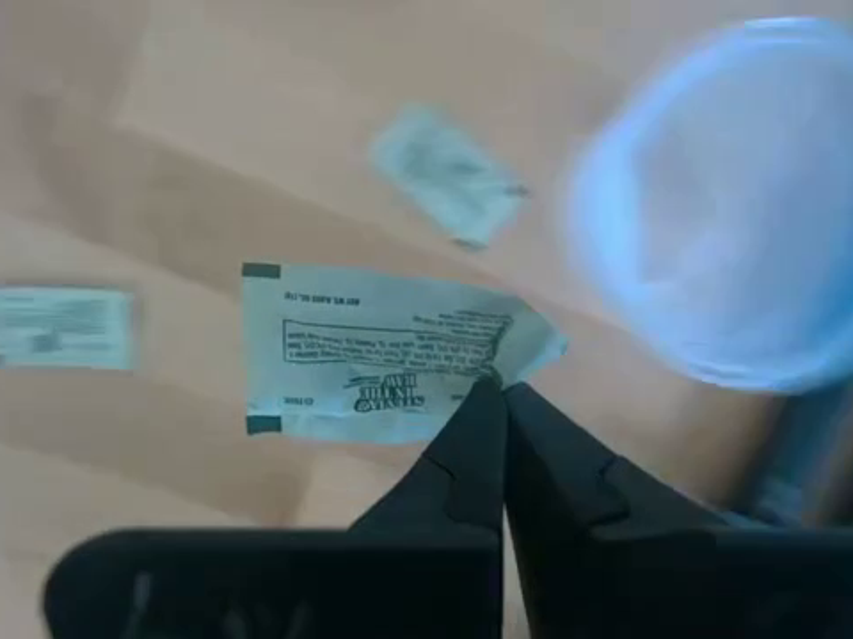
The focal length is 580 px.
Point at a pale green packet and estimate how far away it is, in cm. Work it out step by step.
Position in the image: (50, 327)
Edge pixels: (54, 366), (56, 286)
Size in pixels = √((56 − 54)² + (366 − 286)²) = 80 px
True size ≈ 3.4 cm
Depth = focal length × true size / size in pixels = 580 × 3.4 / 80 = 24.6 cm
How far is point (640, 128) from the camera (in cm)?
24.4
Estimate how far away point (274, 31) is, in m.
0.226
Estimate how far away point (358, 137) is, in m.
0.236
